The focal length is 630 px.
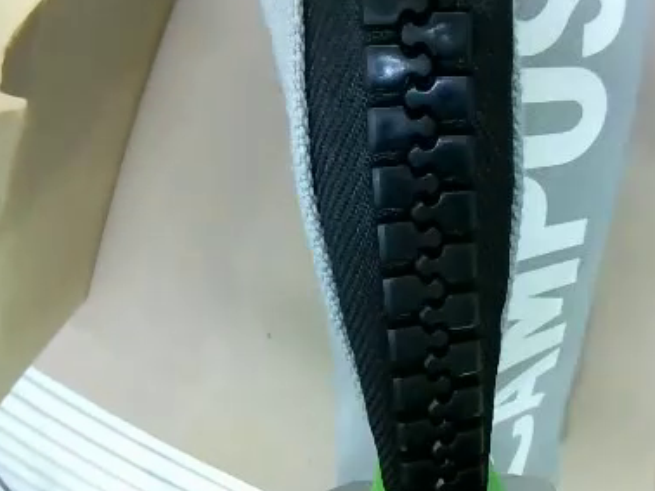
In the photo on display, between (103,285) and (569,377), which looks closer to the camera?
(569,377)

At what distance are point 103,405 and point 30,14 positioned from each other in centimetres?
19.2

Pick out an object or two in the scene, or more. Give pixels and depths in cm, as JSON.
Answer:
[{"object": "case", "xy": [440, 172], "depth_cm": 7.5}]

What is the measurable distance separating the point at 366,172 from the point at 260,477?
0.205 metres

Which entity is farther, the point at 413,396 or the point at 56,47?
the point at 56,47

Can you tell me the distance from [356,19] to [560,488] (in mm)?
209

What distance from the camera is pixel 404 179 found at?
76mm

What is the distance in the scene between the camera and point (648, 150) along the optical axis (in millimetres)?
156

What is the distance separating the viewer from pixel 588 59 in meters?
0.141

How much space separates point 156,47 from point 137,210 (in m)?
0.056

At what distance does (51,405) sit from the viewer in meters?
0.478

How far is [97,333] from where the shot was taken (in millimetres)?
231

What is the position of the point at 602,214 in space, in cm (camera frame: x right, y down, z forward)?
(7.7, -1.0, 16.5)

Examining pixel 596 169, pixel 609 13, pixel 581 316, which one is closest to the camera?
pixel 609 13

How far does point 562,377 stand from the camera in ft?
0.626

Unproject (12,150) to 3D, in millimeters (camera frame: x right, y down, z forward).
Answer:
(-62, -19, 114)

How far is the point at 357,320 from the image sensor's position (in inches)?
3.36

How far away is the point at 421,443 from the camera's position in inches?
3.57
